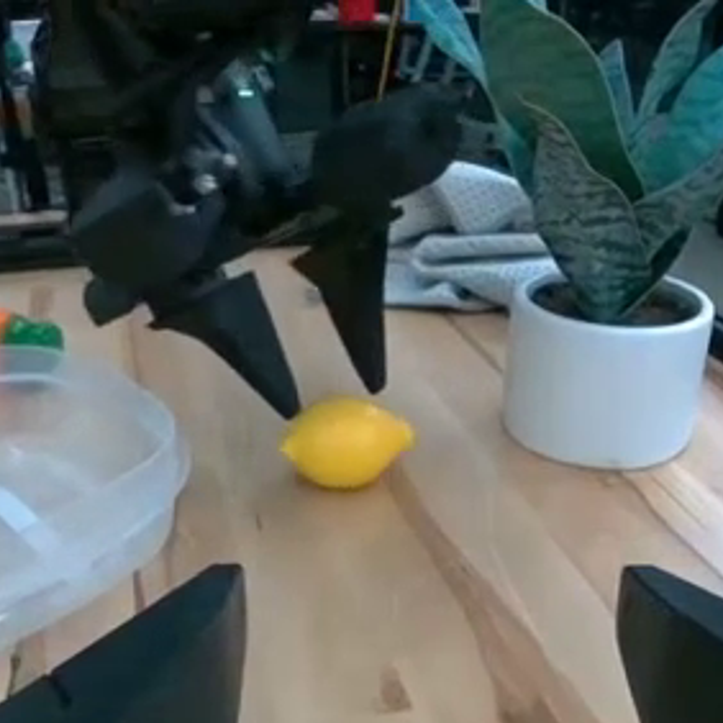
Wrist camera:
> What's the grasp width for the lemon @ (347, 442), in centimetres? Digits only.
4.8
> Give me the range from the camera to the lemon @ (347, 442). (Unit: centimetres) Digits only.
37.6
